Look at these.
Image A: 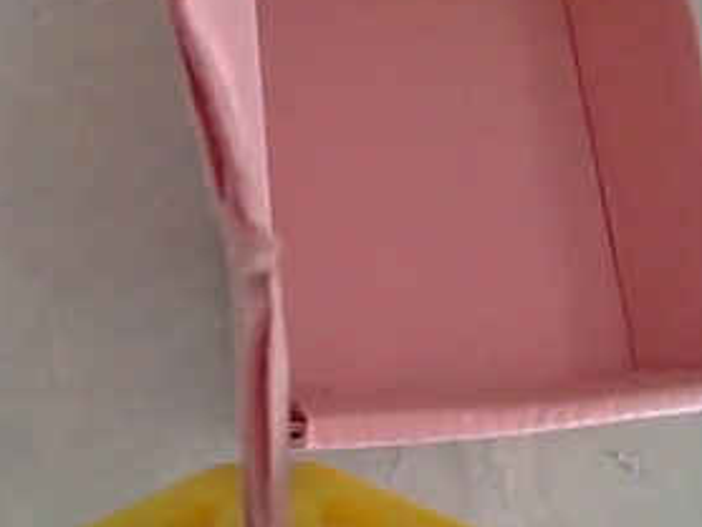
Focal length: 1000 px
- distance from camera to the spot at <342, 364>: 22.5 cm.
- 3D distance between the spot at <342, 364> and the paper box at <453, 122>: 6.5 cm.
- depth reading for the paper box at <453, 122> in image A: 24.2 cm.
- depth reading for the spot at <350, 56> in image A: 23.7 cm.
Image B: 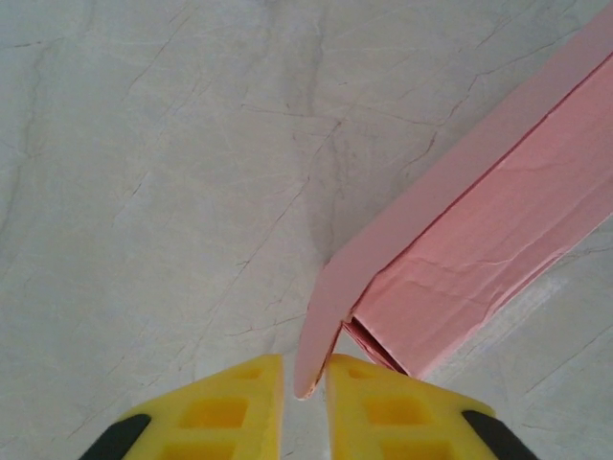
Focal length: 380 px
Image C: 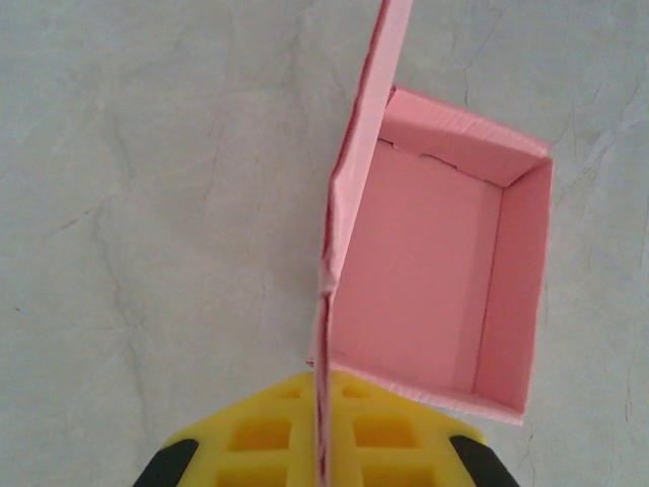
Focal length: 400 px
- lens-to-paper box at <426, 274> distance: 24.0 cm.
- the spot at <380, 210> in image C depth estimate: 24.4 cm.
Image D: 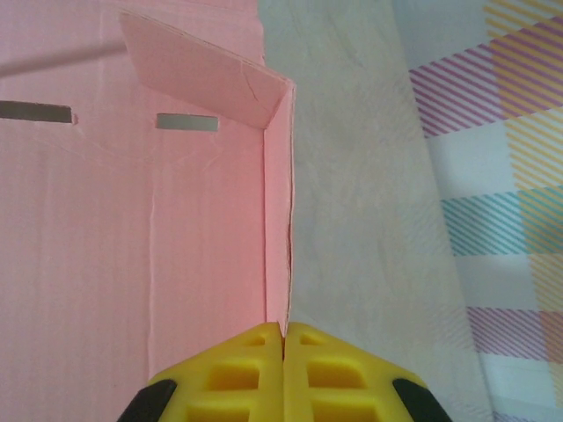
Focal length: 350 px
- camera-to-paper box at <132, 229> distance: 11.9 cm.
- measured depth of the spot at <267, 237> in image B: 22.0 cm.
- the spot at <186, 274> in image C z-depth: 22.5 cm.
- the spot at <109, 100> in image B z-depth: 22.7 cm.
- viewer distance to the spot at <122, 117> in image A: 22.4 cm.
